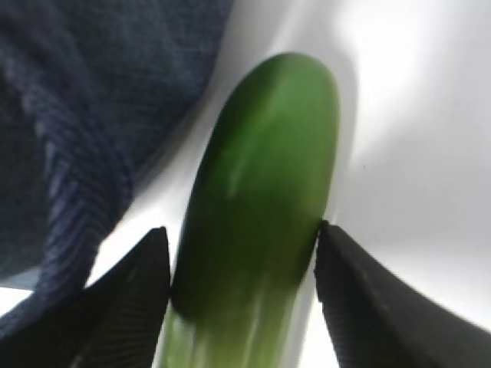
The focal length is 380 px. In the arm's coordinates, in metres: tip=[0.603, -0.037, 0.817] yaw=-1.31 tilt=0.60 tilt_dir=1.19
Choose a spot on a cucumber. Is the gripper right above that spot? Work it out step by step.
Cucumber: pixel (261, 200)
Where the gripper would land: (243, 248)
Gap right in the image: about 0.009 m
Gap up in the image: about 0.017 m
Image right, in the arm's axes = (cos(yaw), sin(yaw)) = (cos(-1.31), sin(-1.31)) = (0.258, -0.966)
Image up, in the arm's axes = (-sin(yaw), cos(yaw)) = (0.966, 0.258)
Move = gap right * image right + gap up * image up = 0.009 * (0.258, -0.966) + 0.017 * (0.966, 0.258) = (0.019, -0.004) m
Goal = tip + move = (0.603, -0.037) + (0.019, -0.004) = (0.622, -0.041) m
Length of the move = sqrt(0.019^2 + (-0.004)^2) = 0.019 m
Lined up (within 0.02 m)? 0.019 < 0.02, so yes
